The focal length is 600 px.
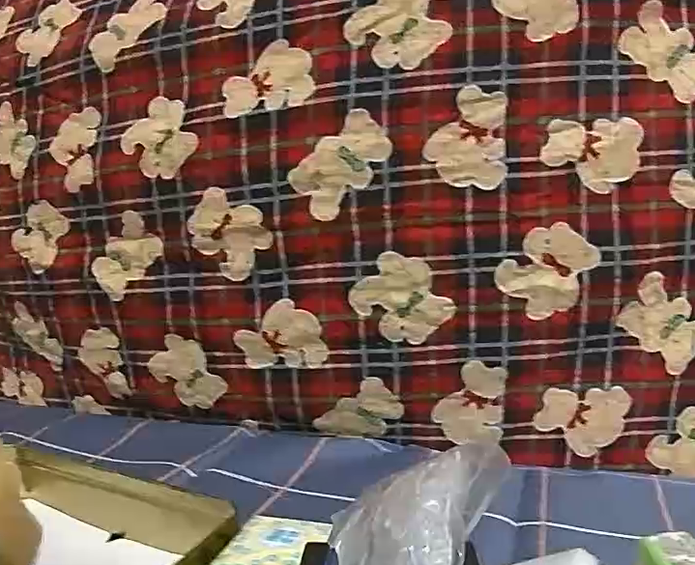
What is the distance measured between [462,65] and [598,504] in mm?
323

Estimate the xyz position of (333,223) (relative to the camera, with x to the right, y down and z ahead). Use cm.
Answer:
(-1.1, -4.5, 44.6)

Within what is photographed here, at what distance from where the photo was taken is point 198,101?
1.506 feet

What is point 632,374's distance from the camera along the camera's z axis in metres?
0.41

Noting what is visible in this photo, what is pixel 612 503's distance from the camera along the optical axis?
36.0 centimetres

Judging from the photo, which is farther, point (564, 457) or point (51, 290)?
point (51, 290)

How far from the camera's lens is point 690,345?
0.40 m

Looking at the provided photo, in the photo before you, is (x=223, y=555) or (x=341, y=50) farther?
(x=341, y=50)

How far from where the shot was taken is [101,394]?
1.807ft

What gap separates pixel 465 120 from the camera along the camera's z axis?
41.0 cm

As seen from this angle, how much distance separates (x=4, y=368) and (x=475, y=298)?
0.53m

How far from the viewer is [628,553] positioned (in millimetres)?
297

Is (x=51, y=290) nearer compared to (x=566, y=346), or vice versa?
(x=566, y=346)

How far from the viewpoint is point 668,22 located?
1.200 feet

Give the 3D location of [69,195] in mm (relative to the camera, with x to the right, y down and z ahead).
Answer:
(-254, -90, 503)

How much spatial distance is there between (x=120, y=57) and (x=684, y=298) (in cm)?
49.8

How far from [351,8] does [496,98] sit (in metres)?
0.13
